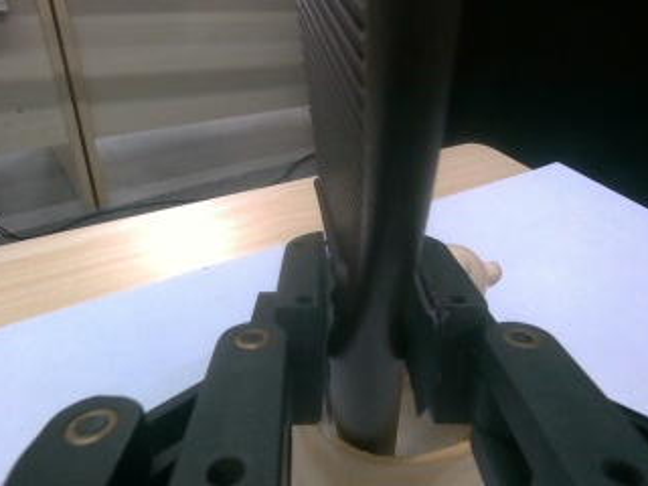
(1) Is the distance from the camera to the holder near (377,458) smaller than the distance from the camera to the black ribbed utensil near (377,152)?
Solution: no
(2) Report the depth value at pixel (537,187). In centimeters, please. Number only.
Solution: 42.4
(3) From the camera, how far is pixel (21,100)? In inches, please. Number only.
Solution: 42.2
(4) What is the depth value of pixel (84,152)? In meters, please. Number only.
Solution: 1.241
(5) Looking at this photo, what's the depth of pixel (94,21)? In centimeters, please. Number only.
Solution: 108.7
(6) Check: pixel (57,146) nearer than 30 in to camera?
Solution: no
